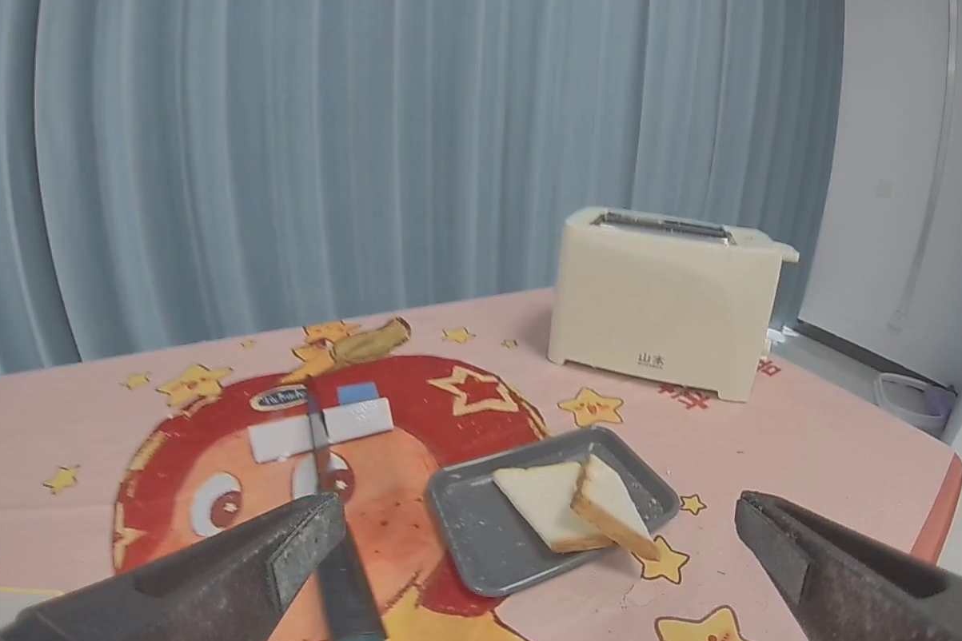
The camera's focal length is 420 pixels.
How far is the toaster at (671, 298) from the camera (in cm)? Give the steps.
Actual size ≈ 21.6 cm
Endpoints: (558, 274), (769, 320)
Apparent size = √((769 − 558)² + (320 − 274)²) = 216 px
Distance from the camera = focal length × actual size ÷ apparent size = 420 × 21.6 ÷ 216 = 42.0 cm
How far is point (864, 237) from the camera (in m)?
1.954
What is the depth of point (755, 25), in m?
1.380
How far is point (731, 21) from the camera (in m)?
1.321
